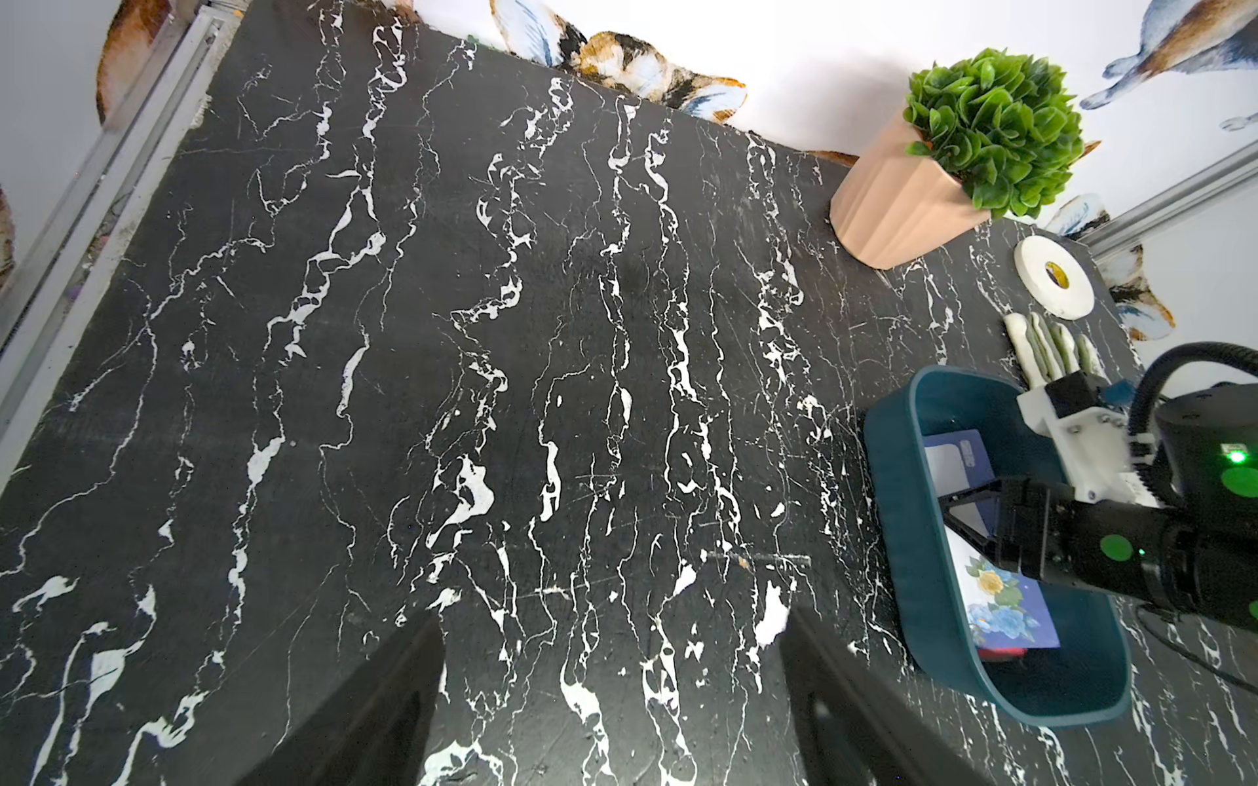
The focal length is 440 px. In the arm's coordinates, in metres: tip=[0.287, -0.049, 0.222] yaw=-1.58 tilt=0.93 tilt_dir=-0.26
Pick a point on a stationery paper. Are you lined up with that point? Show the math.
Stationery paper: at (1002, 598)
Where the gripper would land if it went straight down: (511, 606)
Gap right in the image: about 0.402 m
Gap up in the image: about 0.001 m
Image right, in the arm's axes = (cos(yaw), sin(yaw)) = (cos(-1.58), sin(-1.58)) = (-0.009, -1.000)
Image up, in the arm's axes = (-sin(yaw), cos(yaw)) = (1.000, -0.009)
Move = gap right * image right + gap up * image up = 0.402 * (-0.009, -1.000) + 0.001 * (1.000, -0.009) = (-0.003, -0.402) m
Goal = tip + move = (0.287, -0.049) + (-0.003, -0.402) = (0.284, -0.451) m
Length of the move = sqrt((-0.003)^2 + (-0.402)^2) = 0.402 m
Lined up (within 0.02 m)? 0.402 >= 0.02, so no
